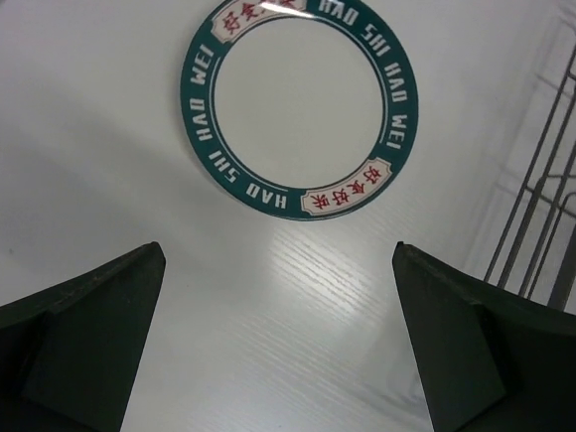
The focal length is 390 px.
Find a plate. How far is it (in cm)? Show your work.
Pixel: (300, 92)
Opposite edges: (181, 99), (417, 99)
Apparent span = 417 - 181 = 236 px
True span ≈ 18.2 cm
Depth = focal length * true span / apparent span = 390 * 18.2 / 236 = 30.1 cm
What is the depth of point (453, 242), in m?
0.32
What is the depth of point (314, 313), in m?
0.29
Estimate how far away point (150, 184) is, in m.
0.27
